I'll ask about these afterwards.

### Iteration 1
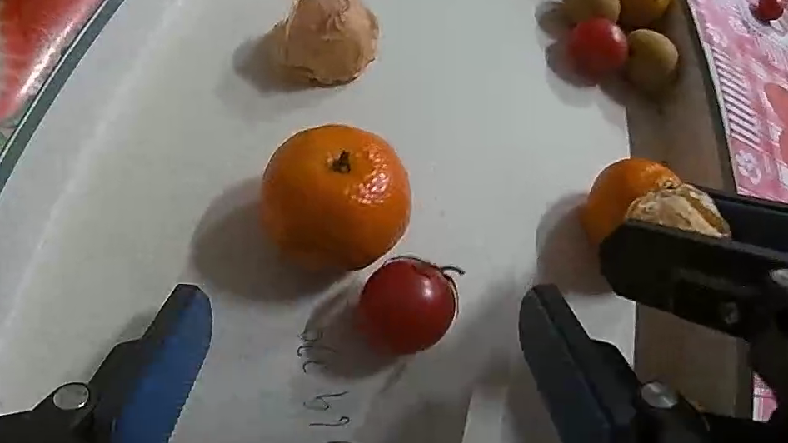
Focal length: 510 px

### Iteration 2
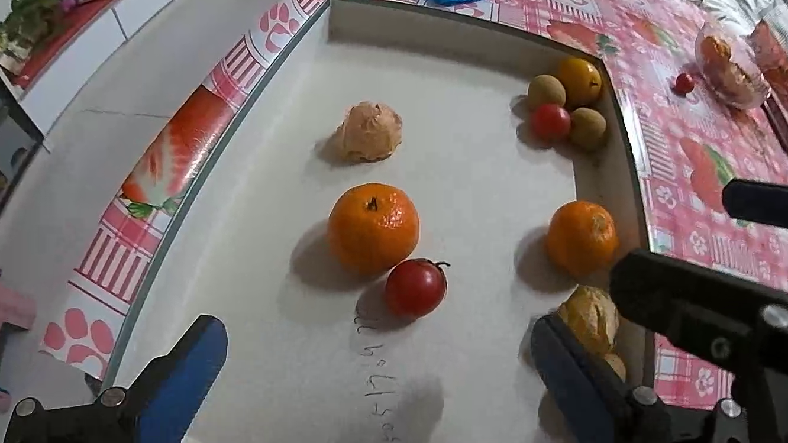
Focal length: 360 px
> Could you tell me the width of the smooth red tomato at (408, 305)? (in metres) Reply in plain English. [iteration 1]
Measured across, the smooth red tomato at (408, 305) comes to 0.024 m.
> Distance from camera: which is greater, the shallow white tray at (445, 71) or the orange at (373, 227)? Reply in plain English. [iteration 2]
Between the shallow white tray at (445, 71) and the orange at (373, 227), the one lying at greater depth is the shallow white tray.
